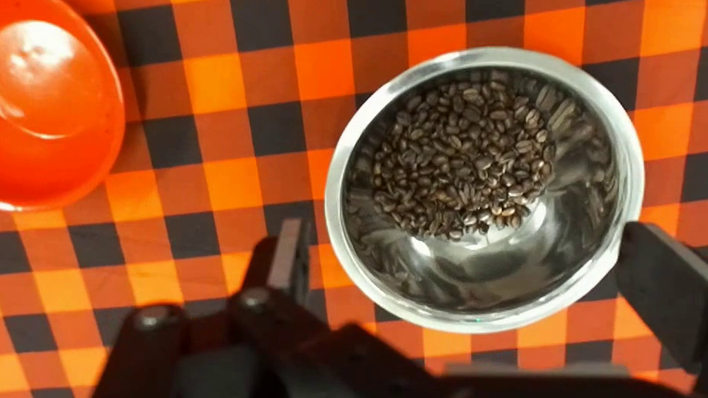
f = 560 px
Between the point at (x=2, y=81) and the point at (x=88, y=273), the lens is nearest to the point at (x=2, y=81).
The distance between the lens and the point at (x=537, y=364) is 20 inches.
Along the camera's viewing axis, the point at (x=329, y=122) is 16 inches out.
